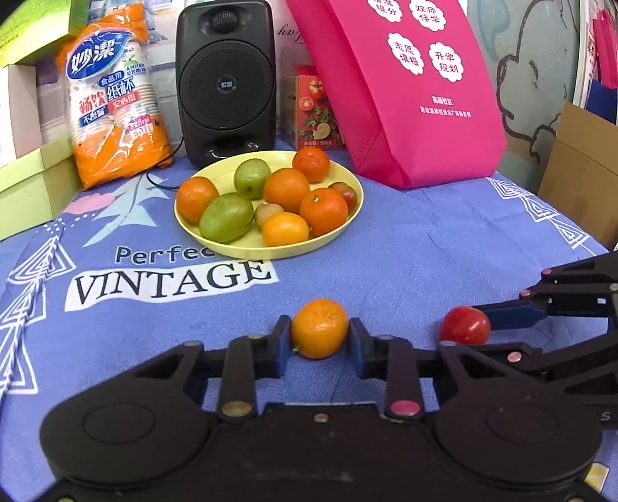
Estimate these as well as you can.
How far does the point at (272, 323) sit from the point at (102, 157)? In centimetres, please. about 33.0 cm
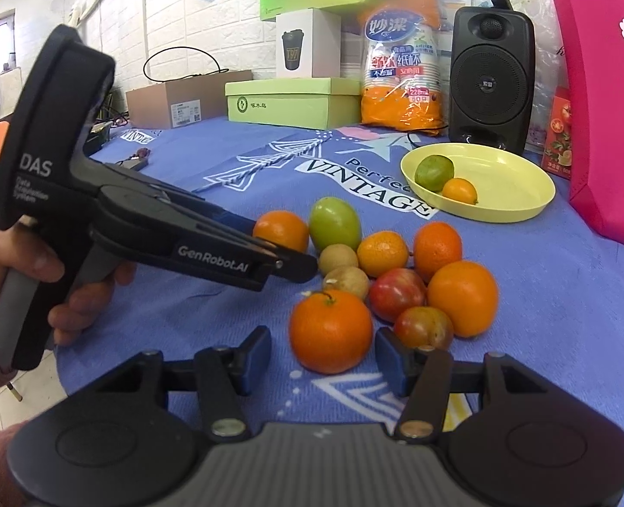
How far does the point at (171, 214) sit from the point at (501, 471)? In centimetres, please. about 14.1 cm
